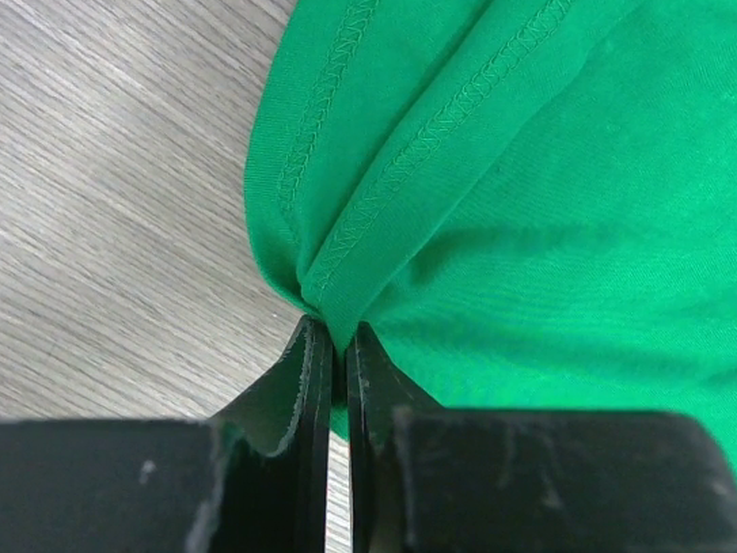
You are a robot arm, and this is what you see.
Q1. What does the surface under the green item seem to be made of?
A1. It looks like wood or a wood-effect laminate with a greyish grain.

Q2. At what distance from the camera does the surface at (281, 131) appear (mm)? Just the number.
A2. 140

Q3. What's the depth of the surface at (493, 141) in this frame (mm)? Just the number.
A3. 148

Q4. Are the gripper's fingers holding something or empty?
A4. Holding something, pinched between the tips.

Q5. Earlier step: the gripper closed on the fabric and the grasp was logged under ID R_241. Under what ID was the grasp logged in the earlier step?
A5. The grasp was logged under ID R_241.

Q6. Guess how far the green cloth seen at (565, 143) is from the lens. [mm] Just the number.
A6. 153

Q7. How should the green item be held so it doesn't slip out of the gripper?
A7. Pinch it firmly and lift slowly.

